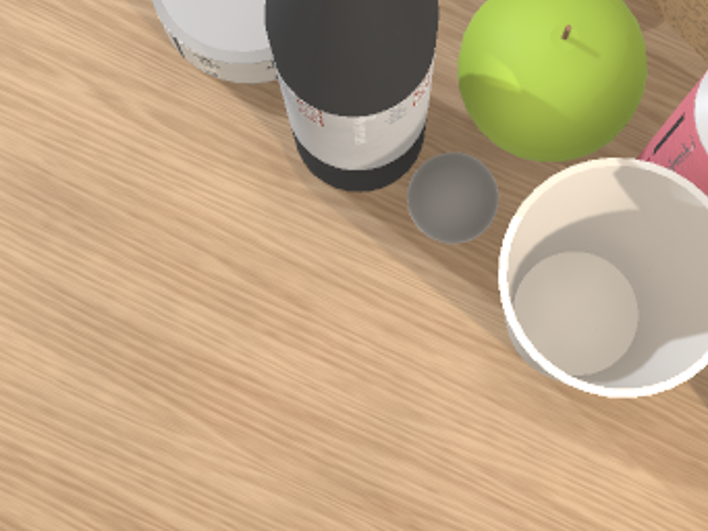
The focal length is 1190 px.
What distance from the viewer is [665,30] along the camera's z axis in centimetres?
55.0

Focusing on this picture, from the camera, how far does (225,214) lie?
54.0 cm

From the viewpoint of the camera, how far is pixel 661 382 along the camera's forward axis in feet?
1.37

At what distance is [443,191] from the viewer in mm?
499
